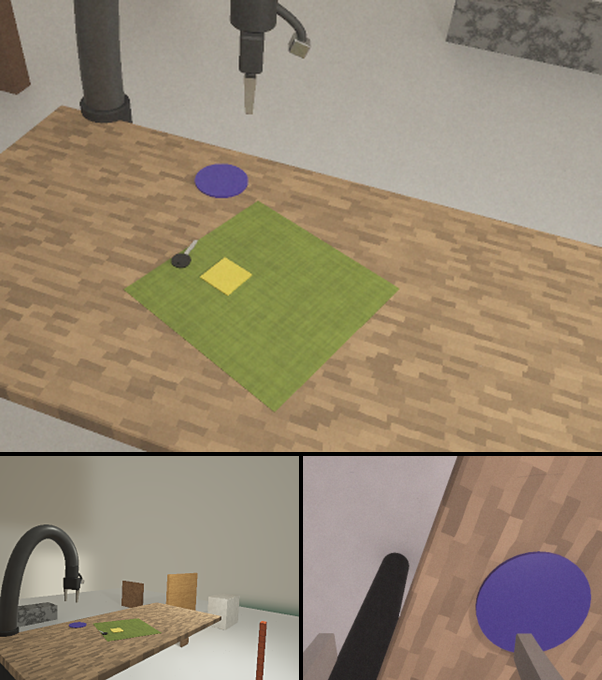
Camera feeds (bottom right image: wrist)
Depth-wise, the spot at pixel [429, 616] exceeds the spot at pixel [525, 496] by 1.2 inches.
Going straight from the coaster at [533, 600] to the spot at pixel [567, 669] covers 3.2 inches.
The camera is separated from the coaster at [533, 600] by 8.8 inches.
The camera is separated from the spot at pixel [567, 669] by 10.1 inches.
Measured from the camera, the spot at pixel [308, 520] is 34.0 inches away.
